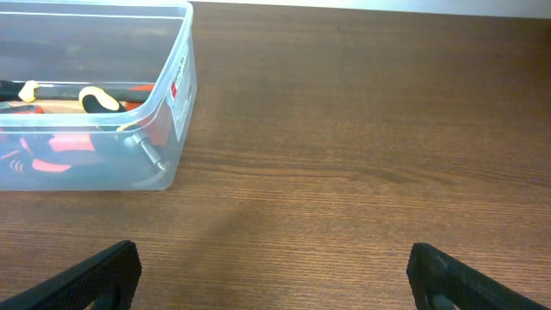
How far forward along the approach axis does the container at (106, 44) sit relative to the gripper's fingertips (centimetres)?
Close to 26.1 centimetres.
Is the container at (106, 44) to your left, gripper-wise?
yes
